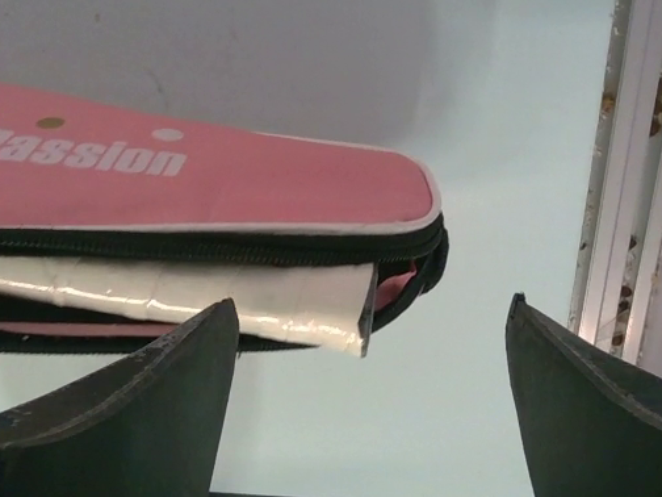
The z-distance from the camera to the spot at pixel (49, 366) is 331 mm.
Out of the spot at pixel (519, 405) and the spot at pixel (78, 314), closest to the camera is the spot at pixel (519, 405).
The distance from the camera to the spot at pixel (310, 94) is 264 mm.
